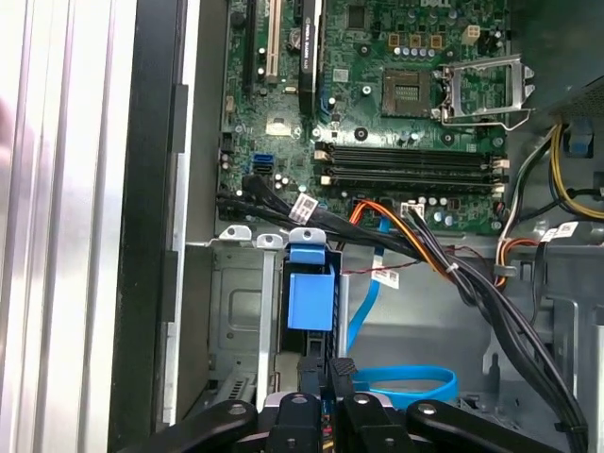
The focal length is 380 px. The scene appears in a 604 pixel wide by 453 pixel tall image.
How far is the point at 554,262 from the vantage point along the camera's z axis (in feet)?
0.819

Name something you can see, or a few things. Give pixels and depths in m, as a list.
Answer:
- disk (310,301): 0.176 m

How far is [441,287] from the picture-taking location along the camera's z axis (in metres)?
0.334

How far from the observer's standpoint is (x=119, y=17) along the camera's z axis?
0.349 m

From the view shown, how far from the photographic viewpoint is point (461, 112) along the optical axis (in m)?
0.313

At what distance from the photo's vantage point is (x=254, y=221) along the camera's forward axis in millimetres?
320

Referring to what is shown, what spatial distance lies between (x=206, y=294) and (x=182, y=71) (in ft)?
0.629

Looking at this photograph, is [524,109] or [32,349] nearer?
[524,109]

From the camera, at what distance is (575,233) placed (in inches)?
9.38

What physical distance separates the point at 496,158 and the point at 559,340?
0.524ft

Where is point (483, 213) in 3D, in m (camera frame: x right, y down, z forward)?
(0.157, -0.015, 0.318)

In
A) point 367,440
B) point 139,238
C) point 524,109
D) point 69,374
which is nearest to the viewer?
point 367,440

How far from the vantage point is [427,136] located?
0.321 meters

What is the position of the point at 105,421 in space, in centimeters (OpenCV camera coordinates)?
(-17.5, 17.2, 33.3)

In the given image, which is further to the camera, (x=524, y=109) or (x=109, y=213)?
(x=109, y=213)

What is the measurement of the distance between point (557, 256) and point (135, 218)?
25.8cm

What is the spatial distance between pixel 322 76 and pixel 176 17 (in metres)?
0.144

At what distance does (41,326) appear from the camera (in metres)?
0.336
